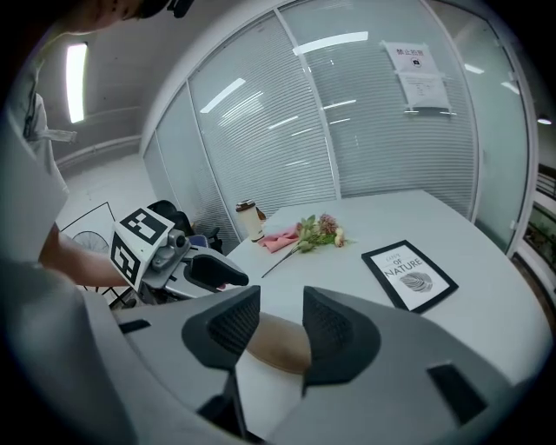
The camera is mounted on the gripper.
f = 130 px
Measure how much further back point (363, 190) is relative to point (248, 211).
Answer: Just about 8.3 inches.
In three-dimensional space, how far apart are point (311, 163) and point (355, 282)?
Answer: It's about 29.6 inches.
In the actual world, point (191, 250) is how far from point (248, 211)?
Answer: I get 14.0 inches.
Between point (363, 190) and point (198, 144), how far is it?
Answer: That's roughly 60.6 inches.
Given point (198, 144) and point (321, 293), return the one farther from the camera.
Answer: Point (198, 144) is further away.
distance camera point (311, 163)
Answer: Looks like 31.6 inches.
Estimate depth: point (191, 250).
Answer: It's about 7.5 inches away.
